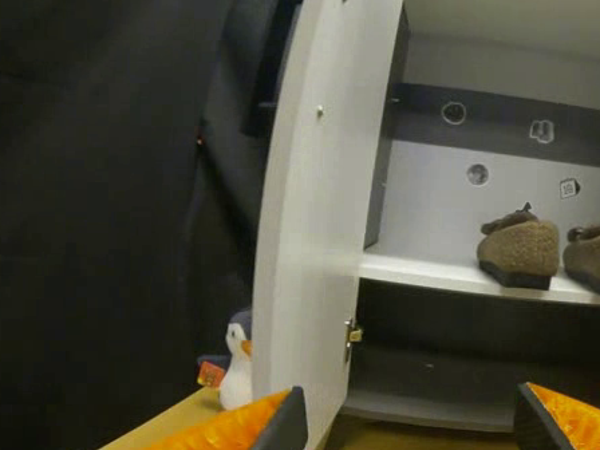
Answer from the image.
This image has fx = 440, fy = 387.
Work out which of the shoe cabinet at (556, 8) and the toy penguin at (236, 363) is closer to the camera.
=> The shoe cabinet.
